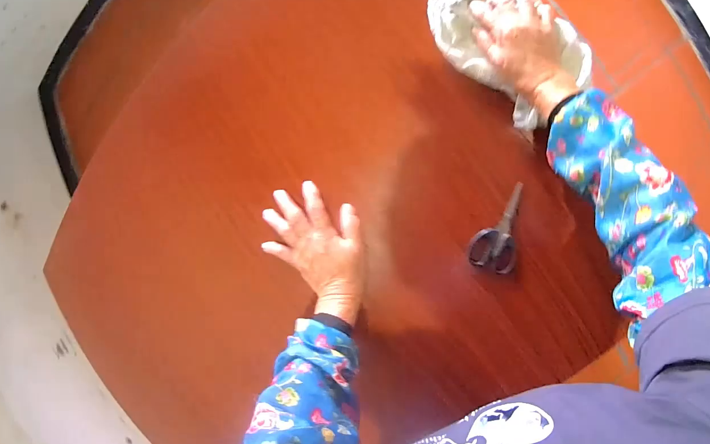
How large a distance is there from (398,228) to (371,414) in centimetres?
31.8

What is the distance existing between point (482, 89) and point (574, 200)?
0.609 ft

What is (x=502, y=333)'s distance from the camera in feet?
1.416

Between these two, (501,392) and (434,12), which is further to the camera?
(501,392)

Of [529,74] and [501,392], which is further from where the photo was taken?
[501,392]

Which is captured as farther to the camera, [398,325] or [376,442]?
[376,442]

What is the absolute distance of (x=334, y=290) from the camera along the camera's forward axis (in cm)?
43.1

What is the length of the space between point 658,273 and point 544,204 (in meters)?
0.216

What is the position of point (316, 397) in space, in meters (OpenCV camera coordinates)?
(-0.044, 0.179, 0.328)

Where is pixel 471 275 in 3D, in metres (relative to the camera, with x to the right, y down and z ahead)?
(0.147, 0.069, 0.429)

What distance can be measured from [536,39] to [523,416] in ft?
1.225

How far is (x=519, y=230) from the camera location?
1.326 feet

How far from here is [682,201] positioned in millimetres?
194

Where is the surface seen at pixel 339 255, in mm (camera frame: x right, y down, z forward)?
(-19, 41, 426)

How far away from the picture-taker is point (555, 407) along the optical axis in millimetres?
213

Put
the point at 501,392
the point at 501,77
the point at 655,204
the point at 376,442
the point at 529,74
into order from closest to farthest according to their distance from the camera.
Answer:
1. the point at 655,204
2. the point at 529,74
3. the point at 501,77
4. the point at 501,392
5. the point at 376,442

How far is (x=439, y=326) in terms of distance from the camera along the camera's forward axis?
1.486 ft

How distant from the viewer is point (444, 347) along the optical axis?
1.499 ft

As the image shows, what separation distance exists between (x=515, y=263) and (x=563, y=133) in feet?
0.601

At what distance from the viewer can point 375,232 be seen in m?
0.453

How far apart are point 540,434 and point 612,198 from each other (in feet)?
0.679

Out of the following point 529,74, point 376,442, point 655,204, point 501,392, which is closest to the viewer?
point 655,204

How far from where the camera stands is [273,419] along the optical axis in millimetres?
293
